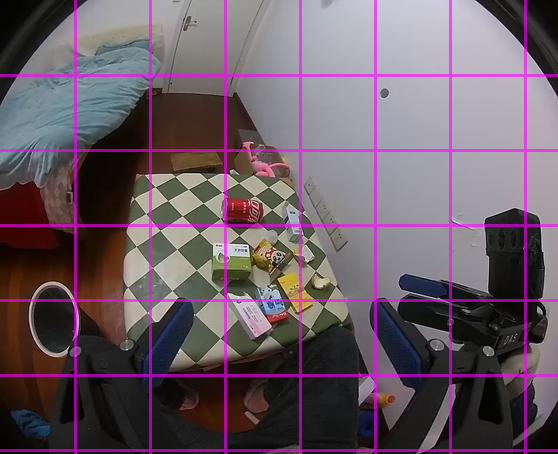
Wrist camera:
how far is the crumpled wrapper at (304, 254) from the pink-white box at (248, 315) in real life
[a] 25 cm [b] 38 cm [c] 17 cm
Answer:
a
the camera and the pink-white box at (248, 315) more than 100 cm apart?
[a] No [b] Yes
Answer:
a
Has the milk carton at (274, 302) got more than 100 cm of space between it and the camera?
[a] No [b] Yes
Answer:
a
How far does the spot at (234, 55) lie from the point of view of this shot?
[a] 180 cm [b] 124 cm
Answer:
a
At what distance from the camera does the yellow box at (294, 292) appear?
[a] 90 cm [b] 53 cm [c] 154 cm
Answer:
b
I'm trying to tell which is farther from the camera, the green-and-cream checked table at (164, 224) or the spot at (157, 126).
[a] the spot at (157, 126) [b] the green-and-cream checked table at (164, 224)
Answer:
a
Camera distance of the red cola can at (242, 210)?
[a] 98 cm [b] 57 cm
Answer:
b
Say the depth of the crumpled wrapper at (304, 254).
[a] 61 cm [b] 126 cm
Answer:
a
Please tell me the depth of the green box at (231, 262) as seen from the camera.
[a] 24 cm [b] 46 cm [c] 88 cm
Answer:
b
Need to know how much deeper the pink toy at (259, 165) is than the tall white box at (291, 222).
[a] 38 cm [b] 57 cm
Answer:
b
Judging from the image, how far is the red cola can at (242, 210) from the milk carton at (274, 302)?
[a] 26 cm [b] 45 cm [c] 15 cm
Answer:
a
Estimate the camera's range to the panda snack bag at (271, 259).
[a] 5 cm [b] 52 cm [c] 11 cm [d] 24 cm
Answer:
b
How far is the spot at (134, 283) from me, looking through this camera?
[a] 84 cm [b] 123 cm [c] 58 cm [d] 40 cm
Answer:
d
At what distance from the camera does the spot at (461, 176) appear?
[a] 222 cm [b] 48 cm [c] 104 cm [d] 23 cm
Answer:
b
